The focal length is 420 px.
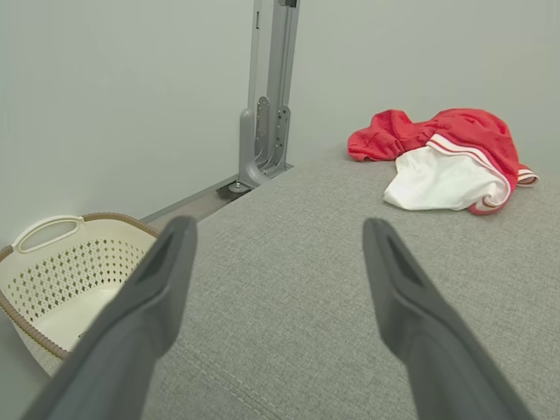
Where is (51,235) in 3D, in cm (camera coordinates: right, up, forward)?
(-37.4, -4.1, 66.4)

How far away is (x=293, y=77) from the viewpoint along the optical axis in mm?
1025

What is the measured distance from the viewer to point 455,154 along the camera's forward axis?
0.45m

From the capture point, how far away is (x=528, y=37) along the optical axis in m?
0.74

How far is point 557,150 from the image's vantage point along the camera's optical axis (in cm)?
77.8

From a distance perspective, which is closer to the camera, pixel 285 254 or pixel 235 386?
pixel 235 386

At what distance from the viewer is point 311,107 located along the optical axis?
1029 mm

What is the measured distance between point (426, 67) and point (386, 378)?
752mm

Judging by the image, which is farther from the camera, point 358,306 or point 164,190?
point 164,190

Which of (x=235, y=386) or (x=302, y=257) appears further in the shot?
(x=302, y=257)

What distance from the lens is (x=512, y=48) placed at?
757 millimetres

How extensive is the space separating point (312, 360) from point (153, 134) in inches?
24.30

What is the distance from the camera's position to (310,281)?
315 millimetres

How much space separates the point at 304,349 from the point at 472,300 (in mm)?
129

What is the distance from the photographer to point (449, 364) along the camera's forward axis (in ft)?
0.23

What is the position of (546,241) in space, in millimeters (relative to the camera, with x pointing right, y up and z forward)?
(233, -28, 368)

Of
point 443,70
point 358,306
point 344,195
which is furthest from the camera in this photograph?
point 443,70

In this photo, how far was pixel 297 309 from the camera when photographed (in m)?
0.29

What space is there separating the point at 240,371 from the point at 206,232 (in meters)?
0.15

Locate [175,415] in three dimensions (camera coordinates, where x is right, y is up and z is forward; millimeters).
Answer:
(-69, -136, 272)

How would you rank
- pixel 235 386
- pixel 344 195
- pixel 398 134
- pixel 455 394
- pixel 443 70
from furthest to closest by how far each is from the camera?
pixel 443 70 > pixel 398 134 > pixel 344 195 > pixel 235 386 > pixel 455 394

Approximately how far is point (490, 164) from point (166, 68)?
0.56 m

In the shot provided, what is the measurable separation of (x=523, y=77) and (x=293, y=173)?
54.5 cm
